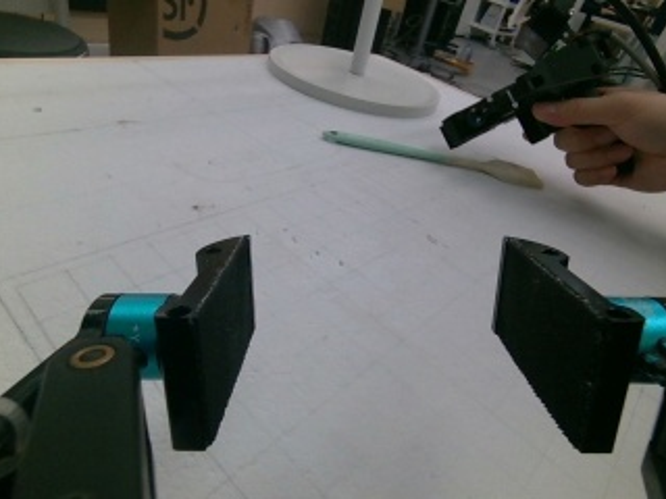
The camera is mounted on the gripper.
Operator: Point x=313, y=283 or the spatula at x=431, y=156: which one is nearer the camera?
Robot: point x=313, y=283
